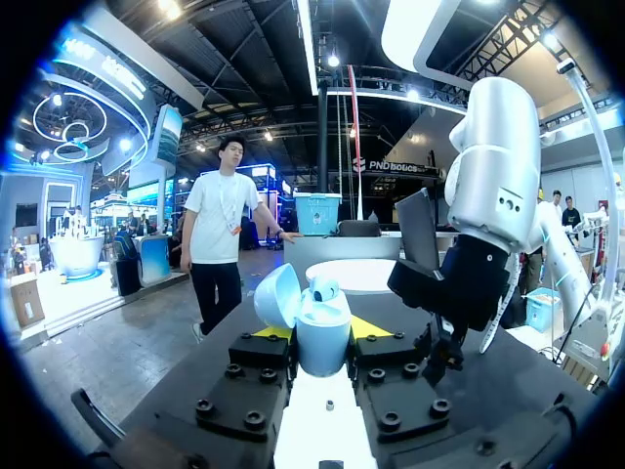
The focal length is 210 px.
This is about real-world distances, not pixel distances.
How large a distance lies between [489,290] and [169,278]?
3.622 meters

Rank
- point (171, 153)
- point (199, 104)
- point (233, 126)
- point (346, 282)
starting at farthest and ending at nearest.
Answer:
point (233, 126), point (199, 104), point (171, 153), point (346, 282)

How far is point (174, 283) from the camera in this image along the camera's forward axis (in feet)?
8.802

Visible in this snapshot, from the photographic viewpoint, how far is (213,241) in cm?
112.9

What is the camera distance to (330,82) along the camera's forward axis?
2594mm

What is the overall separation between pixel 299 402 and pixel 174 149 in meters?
3.672

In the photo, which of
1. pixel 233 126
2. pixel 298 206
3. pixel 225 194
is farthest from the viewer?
pixel 233 126

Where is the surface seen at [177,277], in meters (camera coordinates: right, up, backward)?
(-2.383, -0.639, -2.739)

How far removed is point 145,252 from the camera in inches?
83.07

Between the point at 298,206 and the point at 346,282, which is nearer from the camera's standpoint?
the point at 346,282

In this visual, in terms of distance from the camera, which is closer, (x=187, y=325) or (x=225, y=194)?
(x=225, y=194)

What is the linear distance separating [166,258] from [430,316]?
3.532 meters

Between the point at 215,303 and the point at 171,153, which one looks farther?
the point at 171,153

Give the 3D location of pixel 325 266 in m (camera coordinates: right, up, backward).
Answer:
(0.022, -0.163, -1.232)

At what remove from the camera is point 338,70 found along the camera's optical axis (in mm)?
2421

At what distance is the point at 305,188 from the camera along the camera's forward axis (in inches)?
232.33

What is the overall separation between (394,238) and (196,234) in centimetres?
134.5

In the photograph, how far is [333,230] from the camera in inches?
60.41

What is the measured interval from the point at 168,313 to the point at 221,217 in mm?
1564

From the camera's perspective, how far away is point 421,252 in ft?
3.527

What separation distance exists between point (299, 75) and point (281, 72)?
14.12 inches

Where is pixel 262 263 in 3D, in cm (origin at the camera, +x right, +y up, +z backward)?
(-127.0, -51.3, -423.3)

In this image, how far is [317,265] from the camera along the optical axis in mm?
1294
